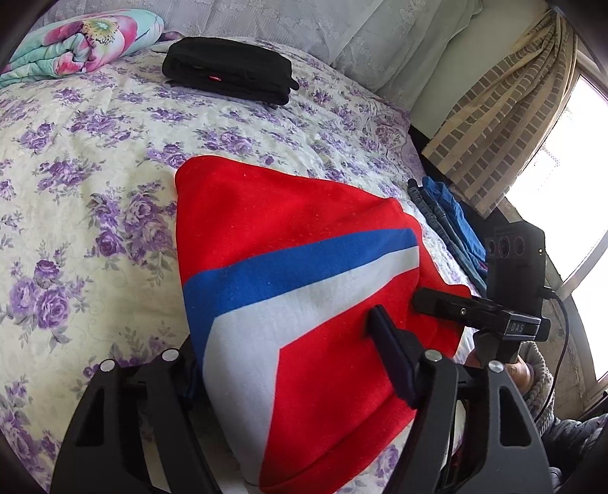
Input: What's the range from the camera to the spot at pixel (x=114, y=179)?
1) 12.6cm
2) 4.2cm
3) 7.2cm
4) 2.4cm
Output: 1
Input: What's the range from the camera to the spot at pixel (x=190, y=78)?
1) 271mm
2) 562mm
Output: 1
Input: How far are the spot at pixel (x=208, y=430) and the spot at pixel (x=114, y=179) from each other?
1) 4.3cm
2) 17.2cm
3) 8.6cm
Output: 2
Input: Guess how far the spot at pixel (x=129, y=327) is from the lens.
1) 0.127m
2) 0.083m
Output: 2
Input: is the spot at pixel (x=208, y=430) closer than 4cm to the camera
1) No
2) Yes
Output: 1
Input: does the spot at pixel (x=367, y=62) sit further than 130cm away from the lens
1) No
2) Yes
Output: 1
